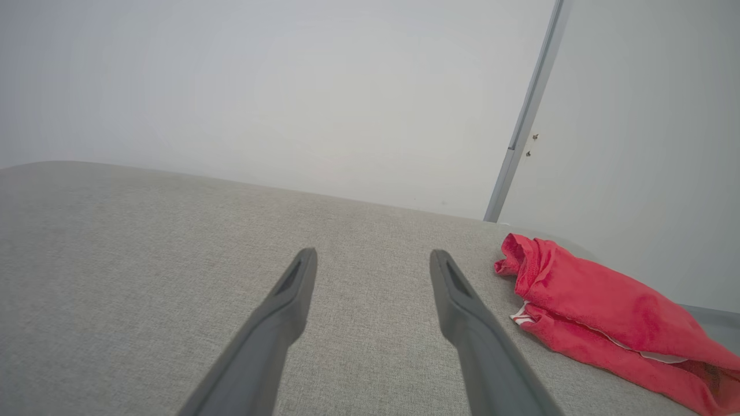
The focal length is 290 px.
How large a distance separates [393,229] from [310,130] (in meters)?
0.34

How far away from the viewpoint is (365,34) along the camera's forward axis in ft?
1.73

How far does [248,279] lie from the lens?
27.4 cm

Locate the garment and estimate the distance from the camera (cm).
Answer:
(601, 307), 27.2 cm

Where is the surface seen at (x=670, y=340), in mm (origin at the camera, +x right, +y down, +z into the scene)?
(270, 119, 239)

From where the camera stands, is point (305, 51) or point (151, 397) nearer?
point (151, 397)

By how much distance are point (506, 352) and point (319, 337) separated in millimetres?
196

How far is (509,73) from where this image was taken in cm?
54.7

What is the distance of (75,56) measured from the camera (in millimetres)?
587

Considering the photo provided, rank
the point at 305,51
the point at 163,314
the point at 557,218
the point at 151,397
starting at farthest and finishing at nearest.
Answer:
the point at 557,218 → the point at 305,51 → the point at 163,314 → the point at 151,397

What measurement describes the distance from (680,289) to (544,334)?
3.134 ft

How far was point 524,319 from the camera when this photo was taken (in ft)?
0.88

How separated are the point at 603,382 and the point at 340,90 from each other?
22.84 inches

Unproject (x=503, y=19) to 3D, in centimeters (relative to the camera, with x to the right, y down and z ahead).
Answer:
(24.7, -34.5, 50.9)

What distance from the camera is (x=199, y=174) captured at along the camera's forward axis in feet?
2.22

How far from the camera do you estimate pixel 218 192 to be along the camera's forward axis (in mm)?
441

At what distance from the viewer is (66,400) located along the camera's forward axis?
175mm

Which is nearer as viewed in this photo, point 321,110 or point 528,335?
point 528,335
